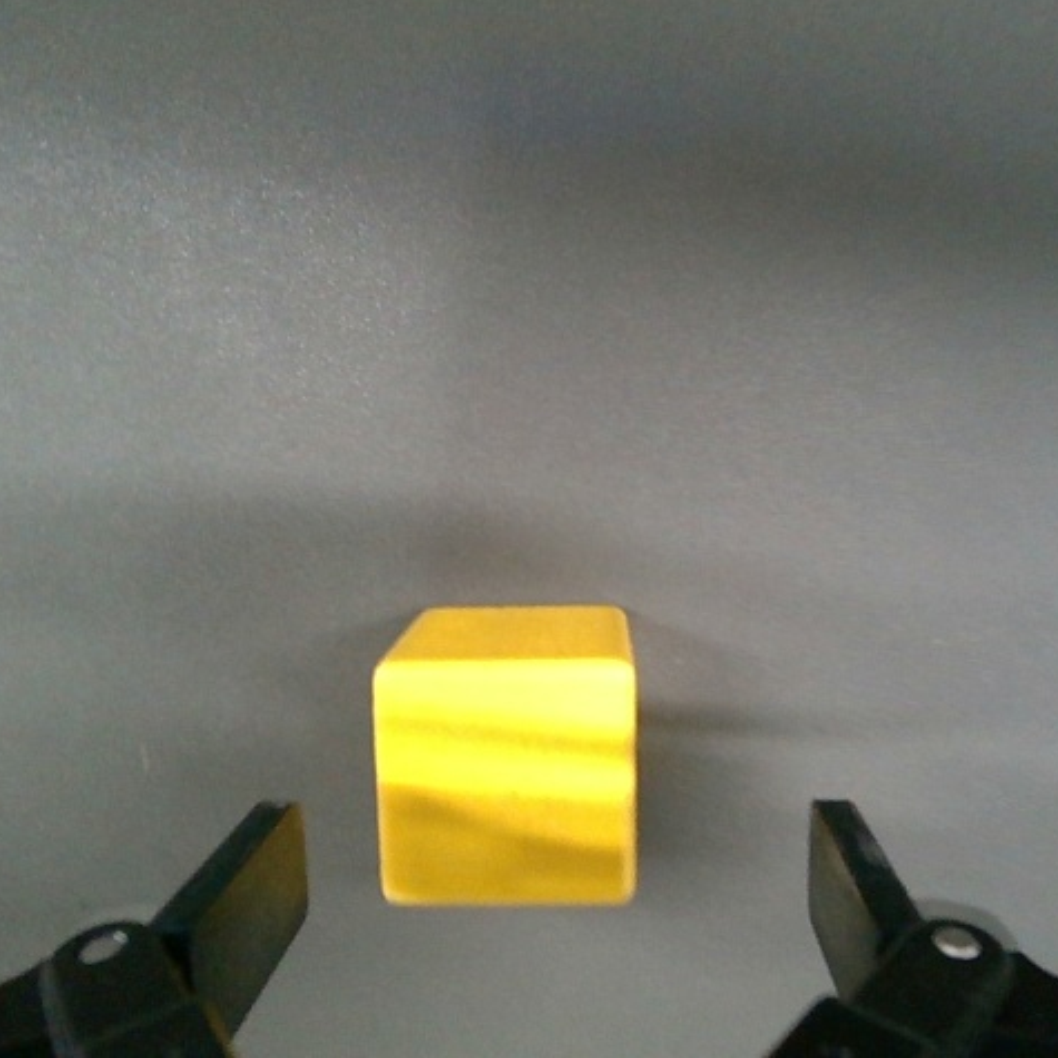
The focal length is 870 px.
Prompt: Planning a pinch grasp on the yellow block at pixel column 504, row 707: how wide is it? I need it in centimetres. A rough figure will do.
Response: Roughly 5 centimetres.

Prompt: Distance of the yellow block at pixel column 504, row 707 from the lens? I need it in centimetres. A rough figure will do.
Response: Roughly 16 centimetres.

